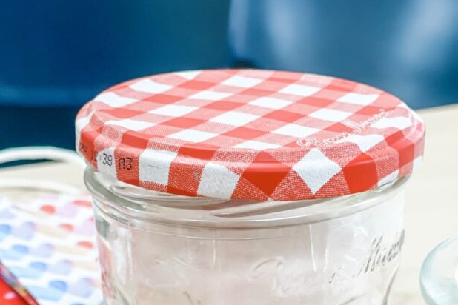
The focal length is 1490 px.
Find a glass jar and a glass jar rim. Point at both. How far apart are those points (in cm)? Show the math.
Glass jar: pixel (253, 260), depth ≈ 35.4 cm
Glass jar rim: pixel (228, 207), depth ≈ 35.2 cm
Difference in the image plane ≈ 1.4 cm
Depth difference = 35.4 − 35.2 = 0.2 cm
Straight-line distance = √(difference in the image plane² + depth difference²) = √(1.4² + 0.2²) = 1.4 cm
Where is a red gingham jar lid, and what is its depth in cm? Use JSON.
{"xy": [249, 135], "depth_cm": 35.7}
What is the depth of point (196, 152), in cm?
34.4
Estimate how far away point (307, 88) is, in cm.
39.7
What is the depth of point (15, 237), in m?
0.53
